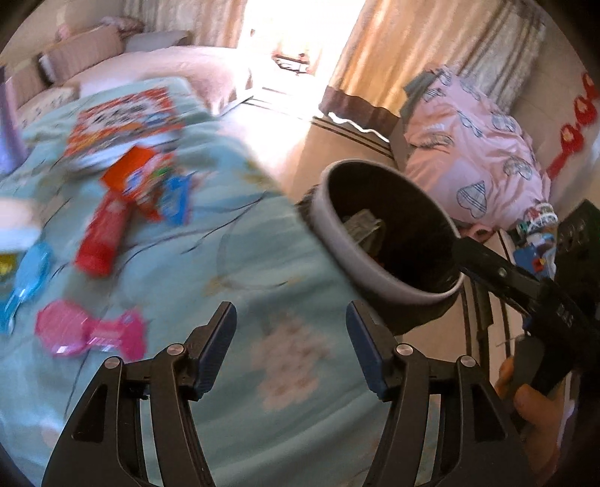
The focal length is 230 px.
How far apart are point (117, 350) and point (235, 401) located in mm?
90

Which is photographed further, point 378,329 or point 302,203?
point 302,203

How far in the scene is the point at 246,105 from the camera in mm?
1424

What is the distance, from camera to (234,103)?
1193 mm

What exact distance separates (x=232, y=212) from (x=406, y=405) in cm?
19.5

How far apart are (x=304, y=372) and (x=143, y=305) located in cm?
12.5

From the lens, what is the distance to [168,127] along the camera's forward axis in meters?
0.22

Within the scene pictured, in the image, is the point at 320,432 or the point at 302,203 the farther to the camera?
the point at 302,203

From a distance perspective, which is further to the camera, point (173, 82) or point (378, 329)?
point (173, 82)

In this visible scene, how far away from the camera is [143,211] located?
0.17 m

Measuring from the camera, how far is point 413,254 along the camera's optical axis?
1.014 feet

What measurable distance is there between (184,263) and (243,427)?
0.13 meters

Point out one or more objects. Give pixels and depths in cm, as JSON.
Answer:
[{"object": "counter", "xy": [240, 285], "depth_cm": 17.0}, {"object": "bin", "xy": [339, 240], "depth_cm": 19.0}]

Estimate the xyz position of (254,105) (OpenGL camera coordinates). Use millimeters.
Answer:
(-249, 1030, -1452)

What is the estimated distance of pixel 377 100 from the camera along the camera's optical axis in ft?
4.80

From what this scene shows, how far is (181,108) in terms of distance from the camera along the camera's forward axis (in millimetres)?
298

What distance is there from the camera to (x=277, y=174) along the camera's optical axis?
1040mm

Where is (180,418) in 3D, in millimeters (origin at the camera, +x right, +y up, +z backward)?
(-29, -46, -44)
